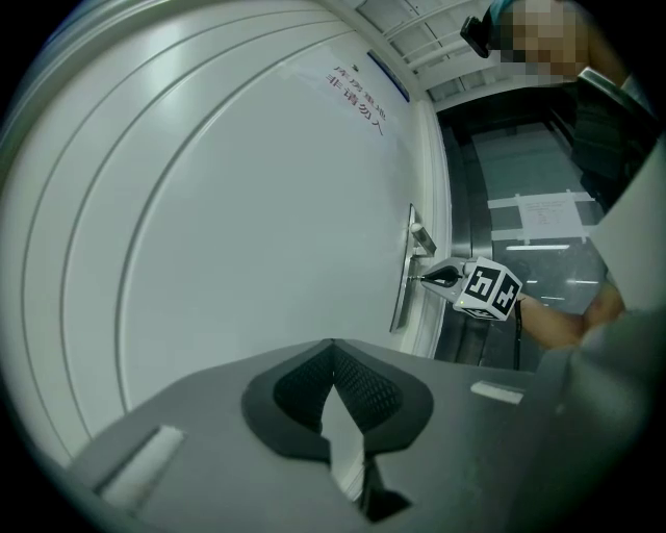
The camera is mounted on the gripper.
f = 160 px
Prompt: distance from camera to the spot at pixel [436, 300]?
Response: 15.6 inches

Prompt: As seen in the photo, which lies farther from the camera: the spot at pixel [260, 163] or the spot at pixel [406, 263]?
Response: the spot at pixel [406, 263]

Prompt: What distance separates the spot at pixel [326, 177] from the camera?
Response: 8.3 inches

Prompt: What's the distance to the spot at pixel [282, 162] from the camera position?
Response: 6.6 inches

